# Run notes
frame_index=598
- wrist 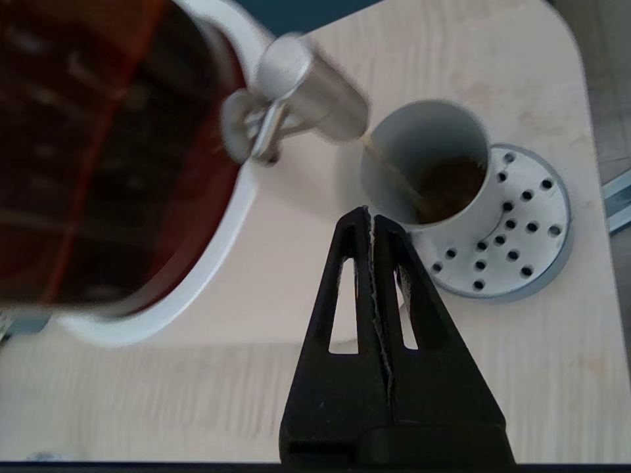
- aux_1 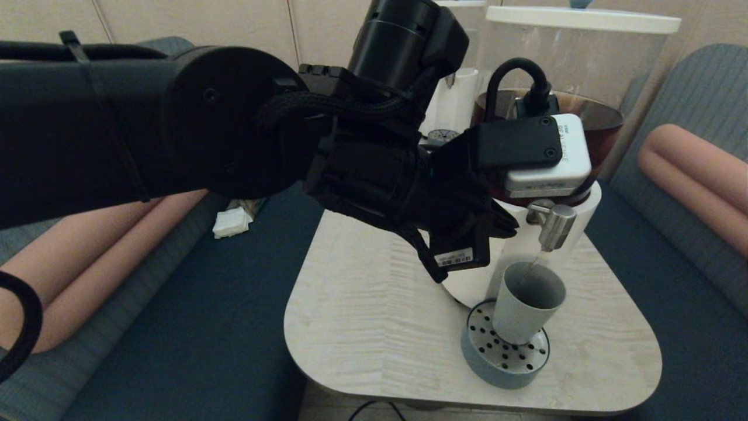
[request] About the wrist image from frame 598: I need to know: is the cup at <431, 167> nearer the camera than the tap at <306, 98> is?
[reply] No.
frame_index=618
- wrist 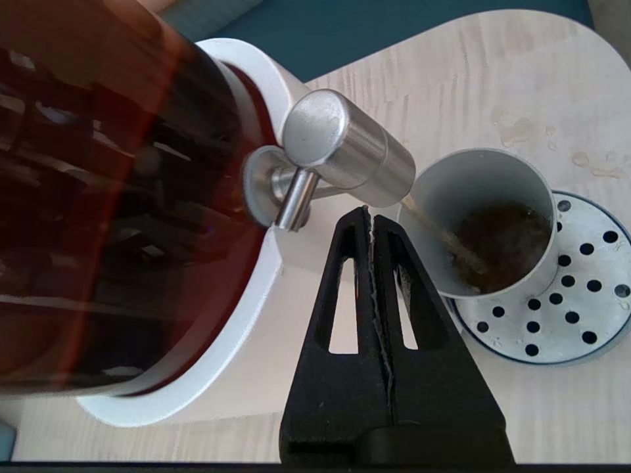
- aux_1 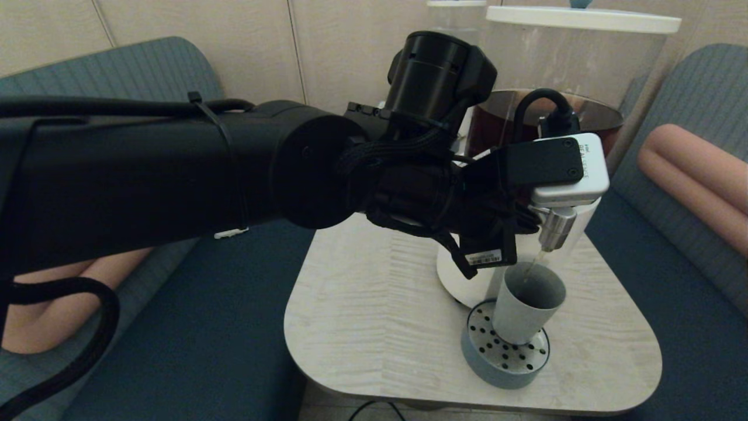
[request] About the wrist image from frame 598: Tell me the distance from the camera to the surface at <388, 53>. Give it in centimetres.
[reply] Around 47.4cm.
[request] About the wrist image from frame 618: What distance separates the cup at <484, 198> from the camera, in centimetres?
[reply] Around 26.8cm.
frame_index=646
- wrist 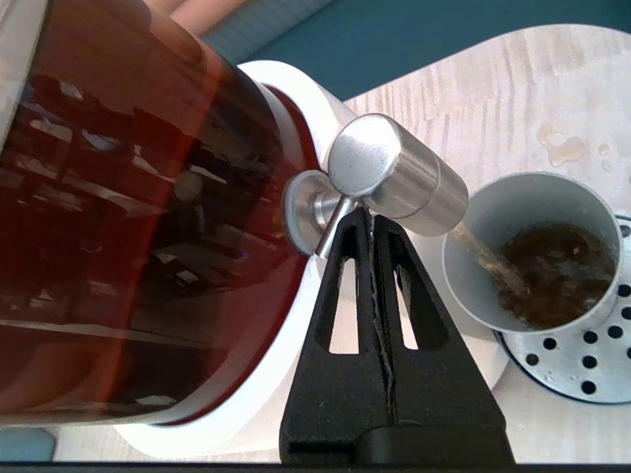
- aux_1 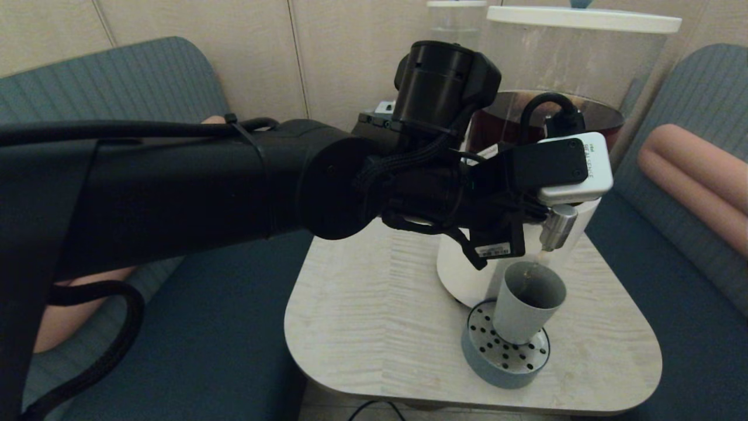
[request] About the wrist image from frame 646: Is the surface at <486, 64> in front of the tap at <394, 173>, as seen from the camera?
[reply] No.
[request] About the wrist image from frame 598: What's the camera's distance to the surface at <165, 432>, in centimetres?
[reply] Around 54.0cm.
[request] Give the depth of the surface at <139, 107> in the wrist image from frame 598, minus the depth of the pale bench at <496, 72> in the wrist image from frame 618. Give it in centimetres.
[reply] -21.9cm.
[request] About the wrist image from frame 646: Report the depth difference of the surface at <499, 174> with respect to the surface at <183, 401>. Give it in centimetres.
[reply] Around 22.5cm.
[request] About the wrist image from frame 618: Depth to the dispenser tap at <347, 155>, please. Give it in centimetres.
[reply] Around 13.6cm.
